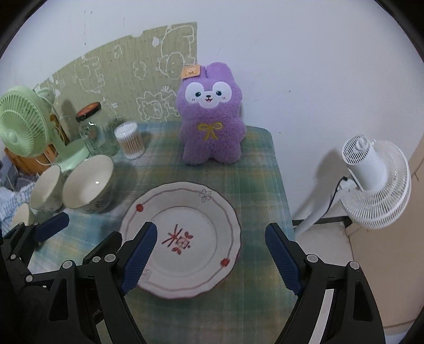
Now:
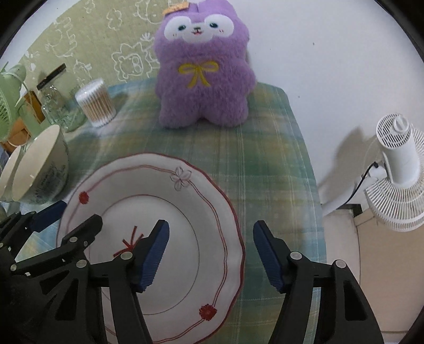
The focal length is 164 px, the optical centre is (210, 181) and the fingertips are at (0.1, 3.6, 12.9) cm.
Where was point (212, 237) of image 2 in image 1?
[224, 225]
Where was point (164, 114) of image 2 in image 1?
[187, 155]
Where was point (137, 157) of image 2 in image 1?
[176, 183]
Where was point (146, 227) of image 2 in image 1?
[184, 224]
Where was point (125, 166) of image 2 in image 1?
[168, 188]
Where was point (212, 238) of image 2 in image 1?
[224, 225]
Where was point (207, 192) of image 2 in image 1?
[221, 203]
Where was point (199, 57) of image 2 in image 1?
[210, 120]
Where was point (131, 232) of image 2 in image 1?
[174, 228]
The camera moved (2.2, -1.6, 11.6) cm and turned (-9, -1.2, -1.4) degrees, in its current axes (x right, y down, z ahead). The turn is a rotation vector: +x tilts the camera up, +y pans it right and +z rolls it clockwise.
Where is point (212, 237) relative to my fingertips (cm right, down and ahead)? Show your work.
In image 1: (224, 225)
Lens distortion: small
With the camera's turn undone = (224, 225) rotated by (9, 1.2, 1.4) degrees = (226, 199)
Parallax in y = 199 - 237 = -38 px
Pixels from centre = 199 - 181 = 18 px
Depth = (focal length × move down - pixels from centre × move ahead) / parallax = (164 × (-1.6) - 18 × 11.6) / (-38) = (-262.4 - 208.8) / (-38) = -471.2 / (-38) = 12.4 cm
Right of the camera ≈ 0.1 cm
Down from the camera ≈ 4.5 cm
From the fingertips = (right, down, depth) - fingertips = (0.1, 4.5, 12.4) - (0.1, 3.6, 12.9) = (0.0, 0.9, -0.5) cm
Would the fingertips close on that exact spot? yes
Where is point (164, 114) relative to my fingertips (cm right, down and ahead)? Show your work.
In image 1: (187, 155)
Lens distortion: too large to triangulate
Depth ≈ 19.1 cm
Right of the camera ≈ -5.8 cm
Down from the camera ≈ -8.6 cm
From the fingertips = (right, down, depth) - fingertips = (-5.8, -8.6, 19.1) - (0.1, 3.6, 12.9) = (-5.9, -12.2, 6.2) cm
Would the fingertips close on that exact spot? no
